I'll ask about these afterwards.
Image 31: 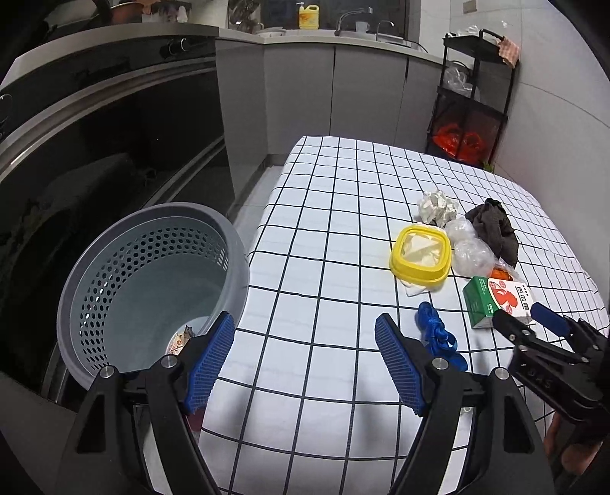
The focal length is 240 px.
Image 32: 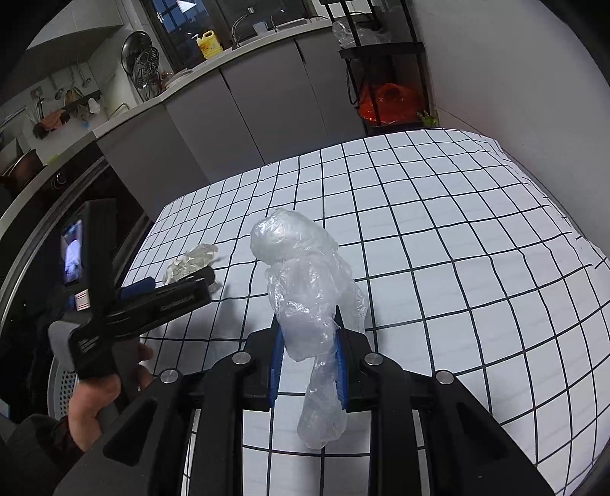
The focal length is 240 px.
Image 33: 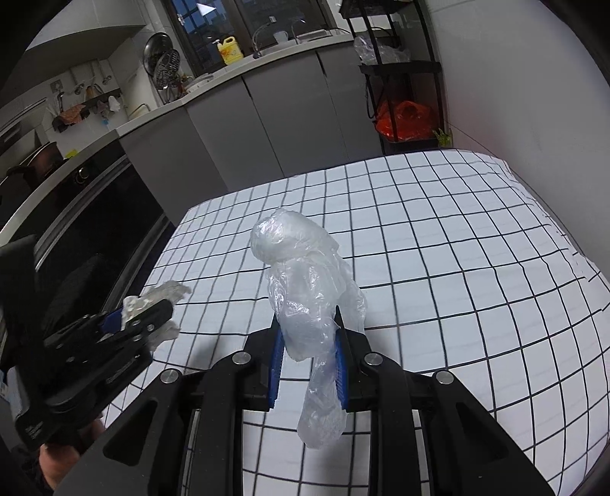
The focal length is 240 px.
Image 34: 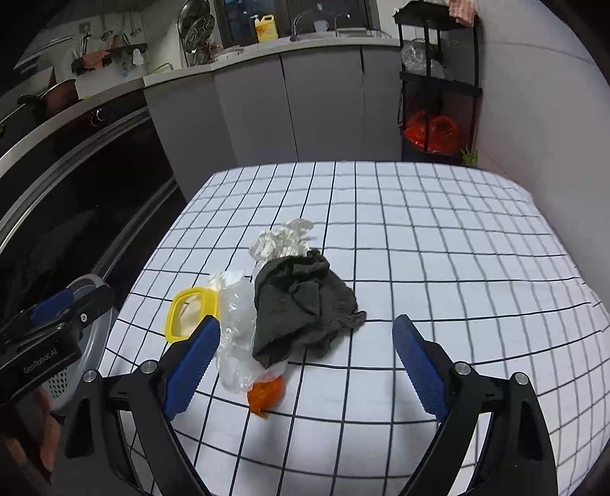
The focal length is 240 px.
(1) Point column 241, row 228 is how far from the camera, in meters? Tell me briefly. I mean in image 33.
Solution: The camera is 0.395 m from point column 241, row 228.
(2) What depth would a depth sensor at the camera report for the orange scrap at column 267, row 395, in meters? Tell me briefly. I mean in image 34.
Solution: Depth: 0.155 m.
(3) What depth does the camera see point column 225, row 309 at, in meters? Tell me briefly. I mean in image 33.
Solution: Point column 225, row 309 sits about 0.275 m away.
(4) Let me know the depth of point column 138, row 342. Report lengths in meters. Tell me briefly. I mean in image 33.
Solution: Looks like 0.111 m.
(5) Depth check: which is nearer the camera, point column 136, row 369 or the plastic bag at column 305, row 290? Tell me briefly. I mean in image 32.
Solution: Pretty sure it's the plastic bag at column 305, row 290.
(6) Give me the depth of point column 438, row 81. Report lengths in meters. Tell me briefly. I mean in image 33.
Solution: Point column 438, row 81 sits about 0.480 m away.
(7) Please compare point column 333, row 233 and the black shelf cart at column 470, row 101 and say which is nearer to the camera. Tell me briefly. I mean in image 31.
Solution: It looks like point column 333, row 233 is nearer.
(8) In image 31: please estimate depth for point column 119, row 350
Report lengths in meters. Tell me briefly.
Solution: About 0.245 m from the camera.
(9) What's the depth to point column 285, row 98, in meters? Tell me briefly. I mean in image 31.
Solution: It's about 1.011 m away.
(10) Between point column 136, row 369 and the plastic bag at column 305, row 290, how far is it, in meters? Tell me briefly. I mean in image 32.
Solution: My estimate is 0.158 m.
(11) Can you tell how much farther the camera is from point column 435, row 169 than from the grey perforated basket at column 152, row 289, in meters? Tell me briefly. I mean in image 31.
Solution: 0.089 m, approximately.
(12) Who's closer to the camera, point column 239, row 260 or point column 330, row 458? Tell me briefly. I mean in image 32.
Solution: Point column 330, row 458 is closer to the camera.
